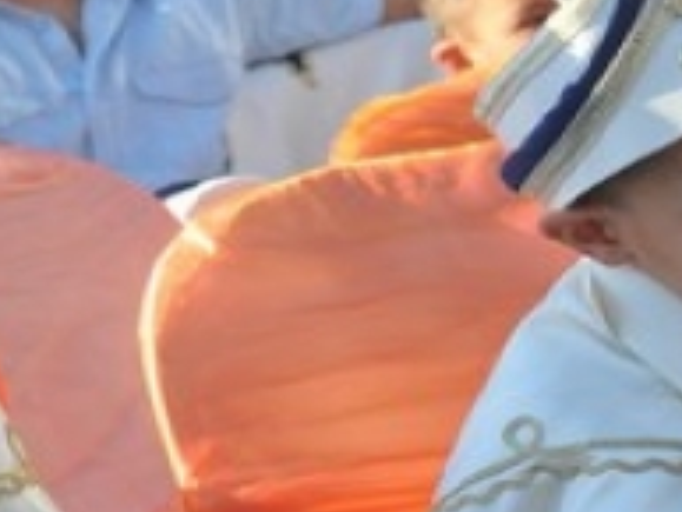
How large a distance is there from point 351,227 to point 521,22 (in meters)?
1.02

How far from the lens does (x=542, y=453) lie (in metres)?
3.11

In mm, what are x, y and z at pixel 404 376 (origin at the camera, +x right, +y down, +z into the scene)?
(72, 136, 3959)

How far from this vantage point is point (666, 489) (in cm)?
307

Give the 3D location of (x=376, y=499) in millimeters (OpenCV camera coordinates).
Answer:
(39, 273, 3916)

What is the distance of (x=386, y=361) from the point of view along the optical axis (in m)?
3.95

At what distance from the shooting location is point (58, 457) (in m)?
4.30

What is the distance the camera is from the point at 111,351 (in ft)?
14.6

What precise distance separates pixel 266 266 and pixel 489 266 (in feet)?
0.86

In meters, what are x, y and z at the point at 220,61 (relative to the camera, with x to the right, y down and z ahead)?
(-0.19, -0.30, 5.46)

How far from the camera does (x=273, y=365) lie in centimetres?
393

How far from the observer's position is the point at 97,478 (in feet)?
14.2

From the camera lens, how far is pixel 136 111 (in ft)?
17.8

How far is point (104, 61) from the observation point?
5416 mm

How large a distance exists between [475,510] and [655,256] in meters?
0.28

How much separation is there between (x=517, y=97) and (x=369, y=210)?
909 mm
